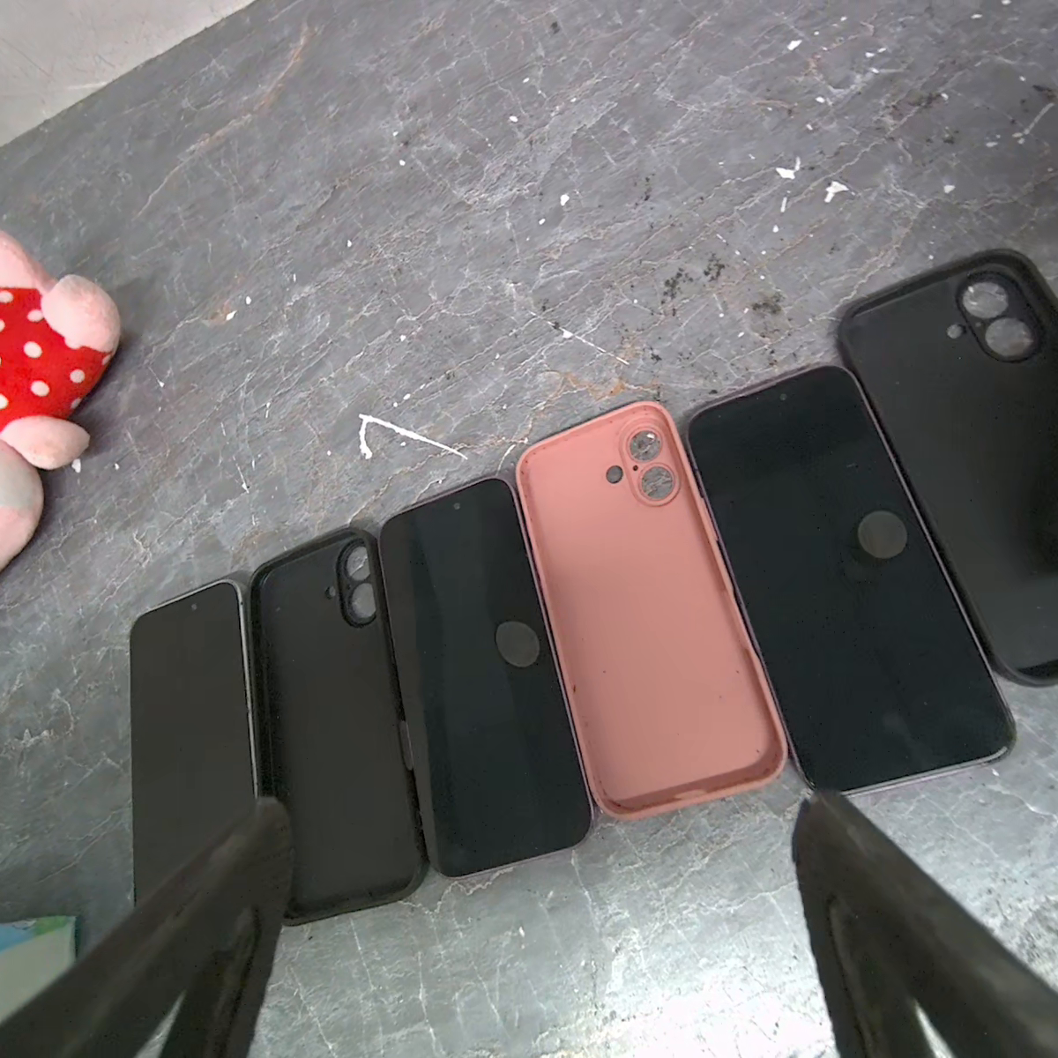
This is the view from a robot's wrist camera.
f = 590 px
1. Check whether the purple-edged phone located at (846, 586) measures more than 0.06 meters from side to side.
yes
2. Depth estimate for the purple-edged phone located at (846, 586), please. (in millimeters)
230 millimeters
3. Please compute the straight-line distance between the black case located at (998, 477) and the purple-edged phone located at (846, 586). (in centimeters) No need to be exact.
7 centimeters
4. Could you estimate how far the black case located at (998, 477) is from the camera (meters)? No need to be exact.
0.23 meters
